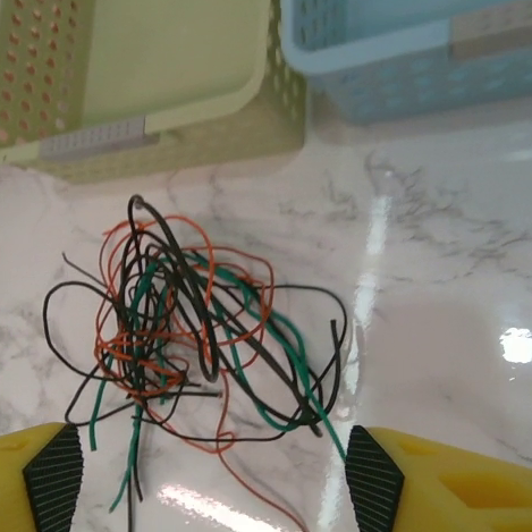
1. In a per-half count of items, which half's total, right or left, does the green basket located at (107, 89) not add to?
right
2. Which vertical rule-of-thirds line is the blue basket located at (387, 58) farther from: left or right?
left
